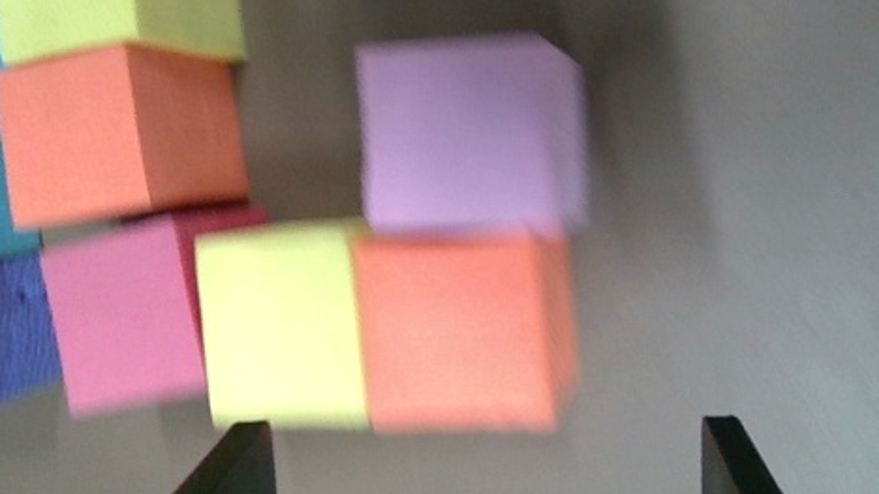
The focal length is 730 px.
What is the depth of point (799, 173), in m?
0.268
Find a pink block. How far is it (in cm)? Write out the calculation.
Location: (126, 314)
Opposite edges: (149, 219), (182, 396)
Apparent size = √((182 − 149)² + (396 − 219)²) = 180 px
Real size ≈ 6.3 cm
Distance from the camera = focal length × real size ÷ apparent size = 730 × 6.3 ÷ 180 = 25.6 cm
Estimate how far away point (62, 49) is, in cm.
25.9
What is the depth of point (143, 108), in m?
0.260
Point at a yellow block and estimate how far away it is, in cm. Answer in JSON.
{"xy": [284, 325], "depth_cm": 24.1}
